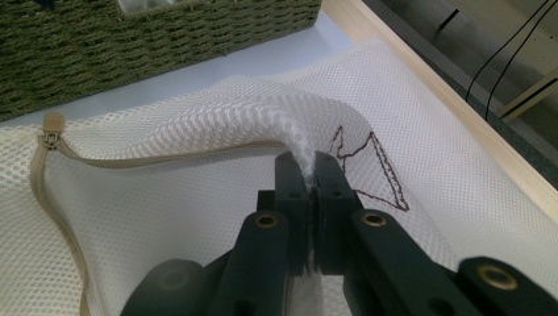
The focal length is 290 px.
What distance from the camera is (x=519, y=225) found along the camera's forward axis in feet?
0.881

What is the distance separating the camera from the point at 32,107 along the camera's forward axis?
262mm

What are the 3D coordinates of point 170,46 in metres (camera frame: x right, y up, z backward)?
(-0.111, 0.114, -0.291)

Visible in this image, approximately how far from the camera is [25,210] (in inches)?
8.58

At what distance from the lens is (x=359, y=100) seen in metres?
0.323

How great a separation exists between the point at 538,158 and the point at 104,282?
149.8cm

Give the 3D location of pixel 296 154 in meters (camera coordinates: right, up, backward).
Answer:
(0.007, 0.001, -0.104)

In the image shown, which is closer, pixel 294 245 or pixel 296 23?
pixel 294 245

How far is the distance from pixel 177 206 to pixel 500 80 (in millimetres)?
1522

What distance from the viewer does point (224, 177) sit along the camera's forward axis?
9.60 inches

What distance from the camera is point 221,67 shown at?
1.083 ft

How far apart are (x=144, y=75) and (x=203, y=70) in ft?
0.205

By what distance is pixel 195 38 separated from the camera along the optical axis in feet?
0.986

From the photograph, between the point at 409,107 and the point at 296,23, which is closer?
the point at 409,107

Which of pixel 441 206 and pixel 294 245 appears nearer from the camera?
pixel 294 245

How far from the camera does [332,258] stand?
0.077m

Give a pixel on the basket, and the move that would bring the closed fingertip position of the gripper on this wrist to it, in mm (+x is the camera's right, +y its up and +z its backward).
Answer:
(130, 45), offset (-149, 113, -157)

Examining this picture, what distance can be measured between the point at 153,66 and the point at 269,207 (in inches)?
10.66
